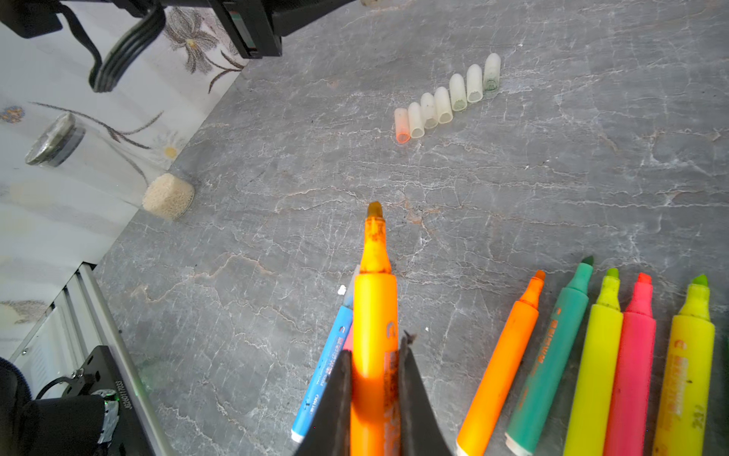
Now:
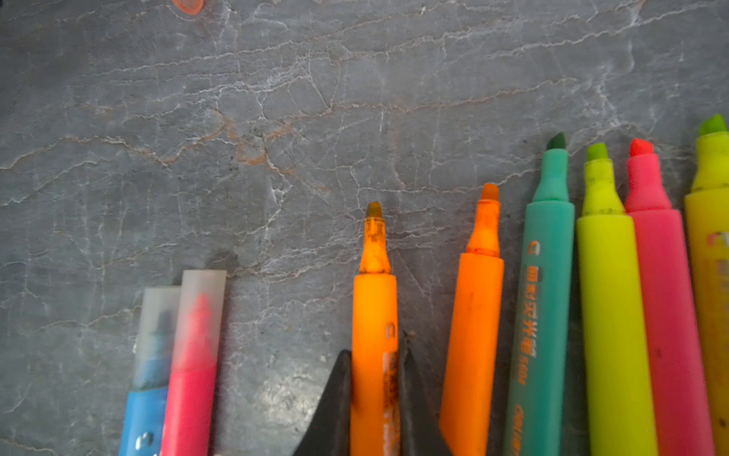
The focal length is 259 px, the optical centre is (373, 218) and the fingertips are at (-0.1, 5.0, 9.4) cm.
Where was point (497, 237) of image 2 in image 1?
[538, 298]
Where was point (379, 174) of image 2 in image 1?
[479, 247]
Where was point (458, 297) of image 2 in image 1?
[507, 323]
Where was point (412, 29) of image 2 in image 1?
[517, 176]
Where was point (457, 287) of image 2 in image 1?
[508, 318]
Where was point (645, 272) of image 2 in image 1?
[623, 346]
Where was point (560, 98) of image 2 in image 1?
[602, 236]
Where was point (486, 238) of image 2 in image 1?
[531, 297]
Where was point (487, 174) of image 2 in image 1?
[543, 265]
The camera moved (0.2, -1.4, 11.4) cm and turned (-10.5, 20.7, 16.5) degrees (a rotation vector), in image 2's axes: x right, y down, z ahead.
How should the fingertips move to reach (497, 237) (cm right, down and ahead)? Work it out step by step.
In image 1: (538, 298)
Lens distortion: small
With the camera's turn undone = (538, 298) rotated by (10.5, -20.7, -16.5) degrees = (432, 211)
Shift in x = 432 - 497 = -65 px
Pixels from centre = 432 - 373 = 59 px
Depth = (focal length * move right - pixels from centre * move ahead) / shift = (259 * 0.2 - 59 * 11.4) / (-65) = (51.8 - 672.6) / (-65) = -620.8 / (-65) = 9.6 cm
Right of the camera = (x - centre x) * depth / focal length = (497 - 373) * 9.6 / 259 = 4.6 cm
Down from the camera = (y - centre y) * depth / focal length = (237 - 218) * 9.6 / 259 = 0.7 cm
Offset = (right, down, depth) - fingertips = (4.6, 0.7, 9.6) - (-0.1, 5.0, 9.4) = (4.7, -4.3, 0.2) cm
Between the fingers? no
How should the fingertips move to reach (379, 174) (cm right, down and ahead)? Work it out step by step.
In image 1: (479, 247)
Lens distortion: small
With the camera's turn undone = (479, 247) rotated by (10.5, -20.7, -16.5) degrees = (378, 183)
Shift in y = 183 - 174 = 9 px, too small to triangulate
Depth: about 11.2 cm
Right of the camera = (x - centre x) * depth / focal length = (379 - 373) * 11.2 / 259 = 0.3 cm
Down from the camera = (y - centre y) * depth / focal length = (174 - 218) * 11.2 / 259 = -1.9 cm
Offset = (right, down, depth) - fingertips = (0.3, -1.9, 11.2) - (-0.1, 5.0, 9.4) = (0.4, -6.9, 1.8) cm
Between the fingers? no
